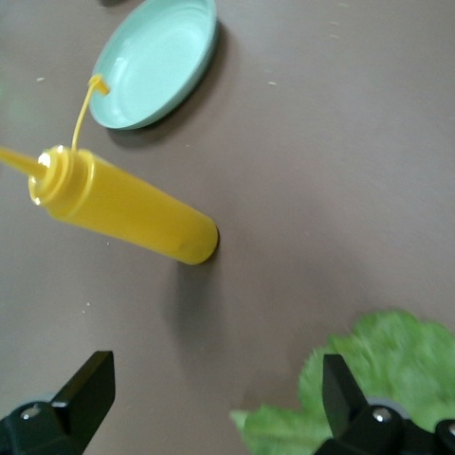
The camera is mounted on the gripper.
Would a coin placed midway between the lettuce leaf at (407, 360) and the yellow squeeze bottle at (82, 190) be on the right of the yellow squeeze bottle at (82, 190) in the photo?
yes
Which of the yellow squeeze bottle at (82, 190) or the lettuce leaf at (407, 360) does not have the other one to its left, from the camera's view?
the yellow squeeze bottle
